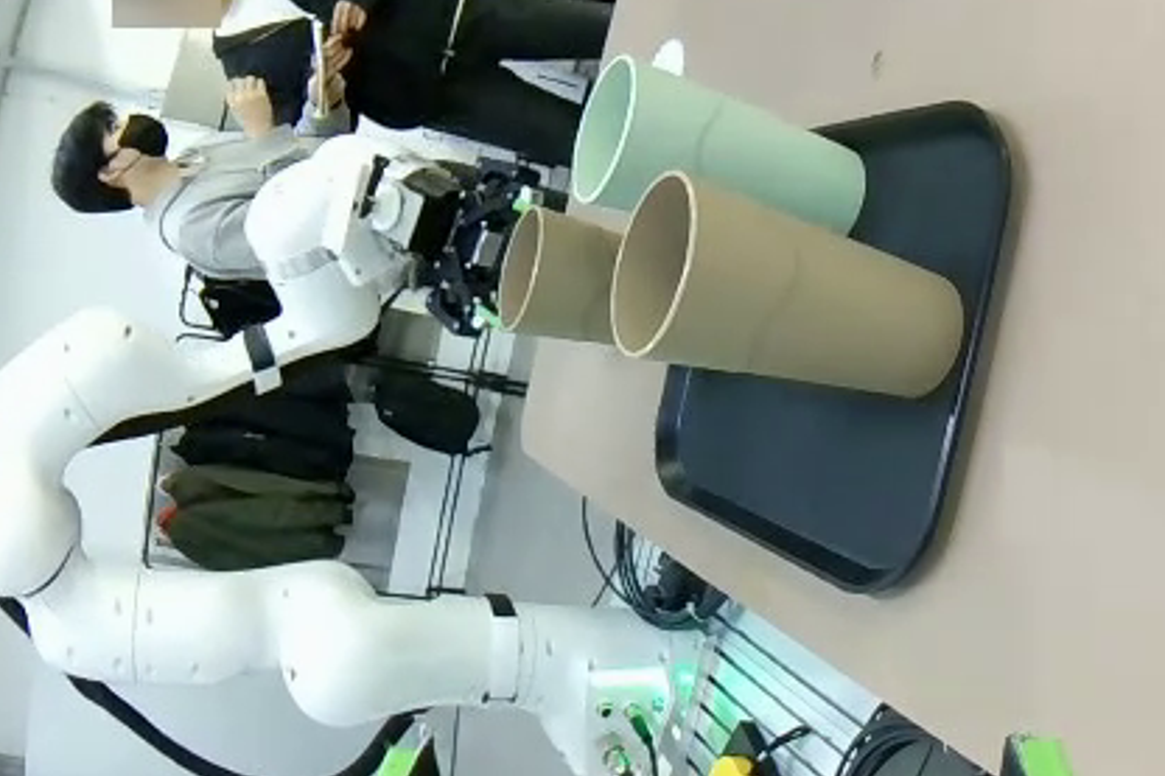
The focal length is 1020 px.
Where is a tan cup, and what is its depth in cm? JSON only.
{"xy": [732, 284], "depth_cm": 42.3}
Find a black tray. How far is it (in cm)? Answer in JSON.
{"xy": [833, 477], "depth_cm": 57.9}
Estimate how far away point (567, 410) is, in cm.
101.7
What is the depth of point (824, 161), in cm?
56.8
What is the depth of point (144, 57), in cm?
346.6
